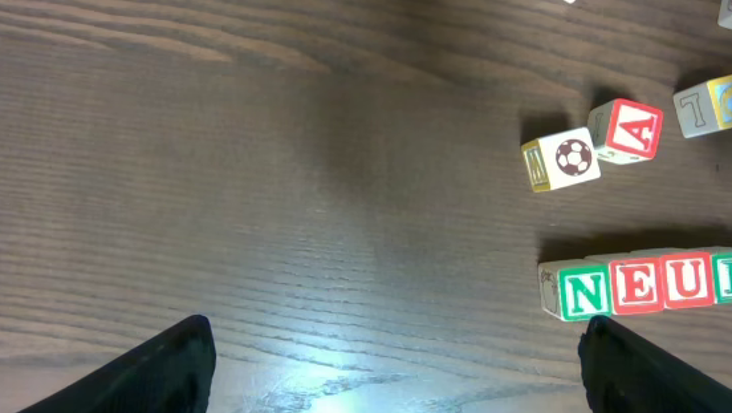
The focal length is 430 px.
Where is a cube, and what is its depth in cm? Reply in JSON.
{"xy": [719, 104], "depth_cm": 24.8}
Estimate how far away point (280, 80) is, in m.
0.266
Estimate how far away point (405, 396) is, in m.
0.259
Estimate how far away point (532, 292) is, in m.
0.267
